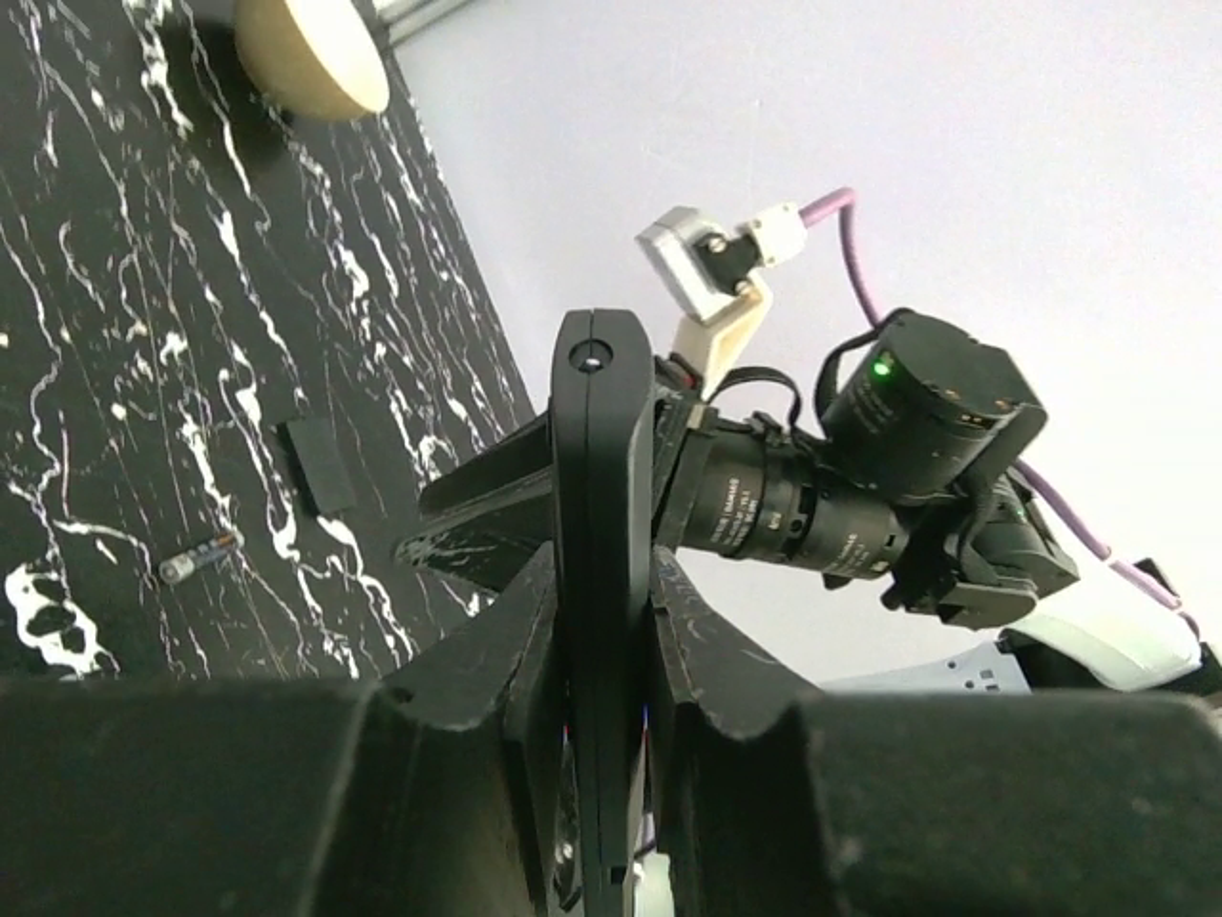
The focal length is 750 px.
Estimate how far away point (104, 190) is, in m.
0.352
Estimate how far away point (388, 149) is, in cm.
68.2
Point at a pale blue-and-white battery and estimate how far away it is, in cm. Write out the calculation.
Position in the image: (172, 572)
Edge pixels: (160, 577), (241, 536)
Size in pixels = √((241 - 160)² + (577 - 536)²) = 91 px
True size ≈ 4.0 cm
Depth = focal length · true size / size in pixels = 750 · 4.0 / 91 = 33.0 cm
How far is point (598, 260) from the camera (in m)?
0.834
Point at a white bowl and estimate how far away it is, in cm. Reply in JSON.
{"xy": [308, 52], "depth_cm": 47.2}
